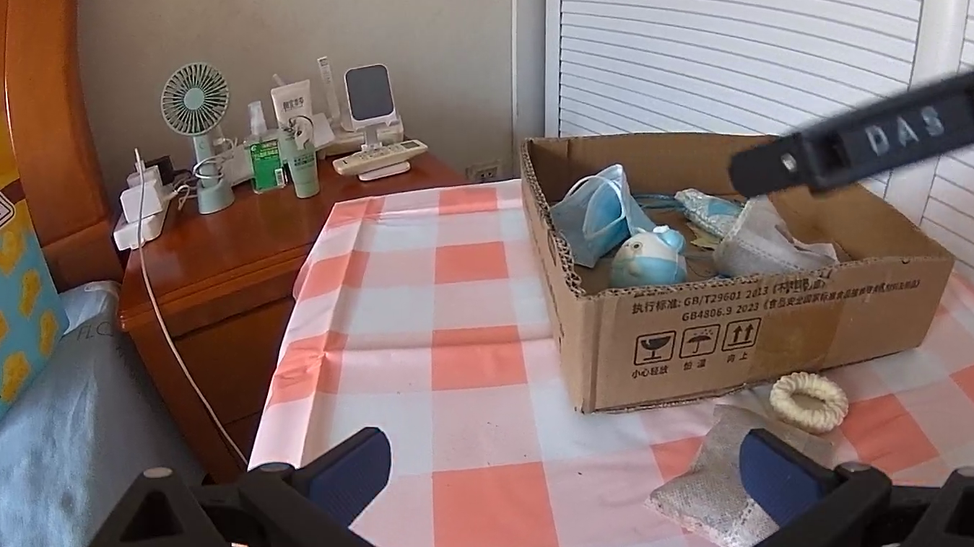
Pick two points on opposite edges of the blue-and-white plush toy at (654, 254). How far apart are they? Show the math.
Actual size ≈ 3.8 cm
Edges: (613, 258), (681, 253)
Size in the image = sqrt((681 - 613)^2 + (258 - 253)^2) = 68 px
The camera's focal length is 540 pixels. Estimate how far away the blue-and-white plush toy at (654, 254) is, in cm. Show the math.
Depth = focal length * actual size / size in the image = 540 * 3.8 / 68 = 30.2 cm
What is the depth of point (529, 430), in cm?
27.1
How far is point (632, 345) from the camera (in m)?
0.25
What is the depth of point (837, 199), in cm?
39.3
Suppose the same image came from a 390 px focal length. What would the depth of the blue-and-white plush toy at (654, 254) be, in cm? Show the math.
Depth = focal length * actual size / size in the image = 390 * 3.8 / 68 = 21.8 cm
